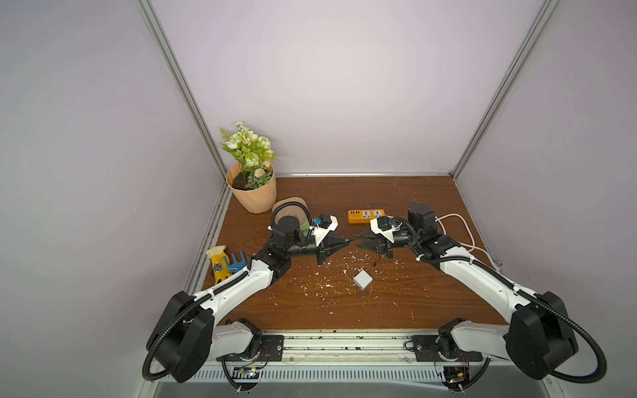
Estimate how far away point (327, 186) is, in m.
1.191
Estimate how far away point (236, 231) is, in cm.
104.3
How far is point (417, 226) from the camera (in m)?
0.643
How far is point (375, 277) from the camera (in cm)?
89.5
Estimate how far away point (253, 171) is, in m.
0.992
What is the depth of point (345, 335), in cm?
78.4
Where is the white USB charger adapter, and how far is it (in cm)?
(363, 280), 86.6 cm
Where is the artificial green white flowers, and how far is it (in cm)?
(254, 154), 92.7 cm
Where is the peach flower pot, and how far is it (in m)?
(262, 200), 0.988 m
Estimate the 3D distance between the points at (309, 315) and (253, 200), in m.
0.491
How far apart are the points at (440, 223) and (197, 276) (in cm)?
101.2
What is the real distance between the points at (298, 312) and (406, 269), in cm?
42.8
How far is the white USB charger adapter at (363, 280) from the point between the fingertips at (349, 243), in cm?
22.2
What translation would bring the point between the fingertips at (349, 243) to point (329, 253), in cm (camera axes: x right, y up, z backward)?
-5.8, -2.5, 1.6
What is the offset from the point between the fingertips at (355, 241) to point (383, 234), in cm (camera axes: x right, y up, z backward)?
6.4, 3.3, 7.9
